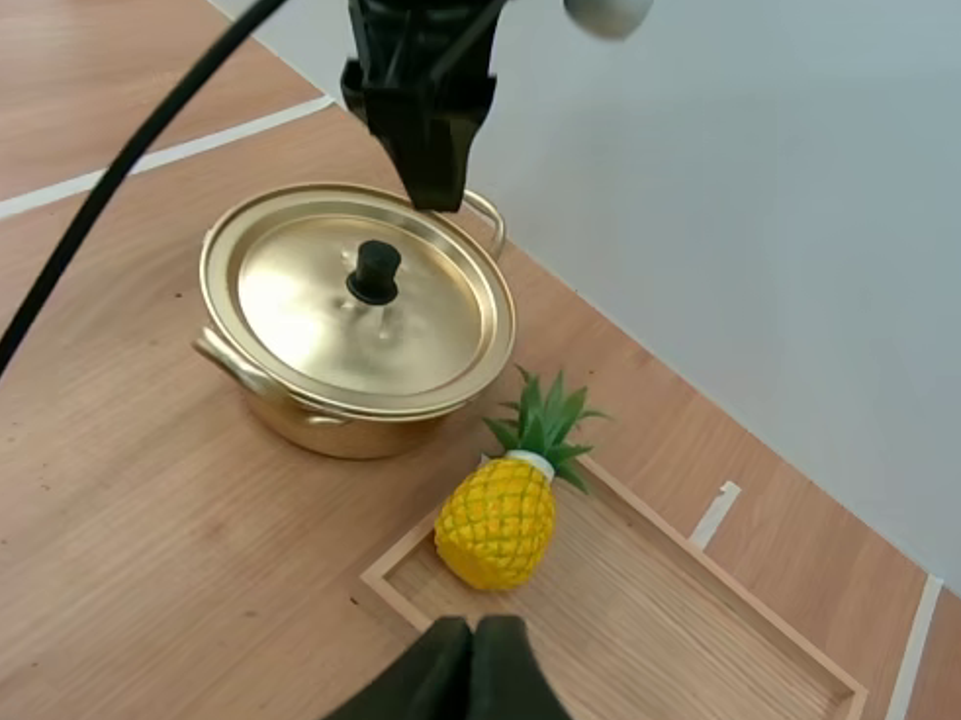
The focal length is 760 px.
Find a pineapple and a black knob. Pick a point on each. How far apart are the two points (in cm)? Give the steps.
Pineapple: pixel (492, 531), depth: about 36.9 cm
Black knob: pixel (370, 280), depth: about 39.9 cm
Offset in the image plane: about 14.5 cm
Depth offset = 39.9 - 36.9 = 3.0 cm
Total distance = sqrt(offset in the image plane^2 + depth offset^2) = sqrt(14.5^2 + 3.0^2) = 14.8 cm
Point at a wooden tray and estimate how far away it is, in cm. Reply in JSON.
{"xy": [691, 685], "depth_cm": 42.5}
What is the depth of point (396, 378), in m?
0.394
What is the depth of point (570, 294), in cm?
59.6
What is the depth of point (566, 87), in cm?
51.0
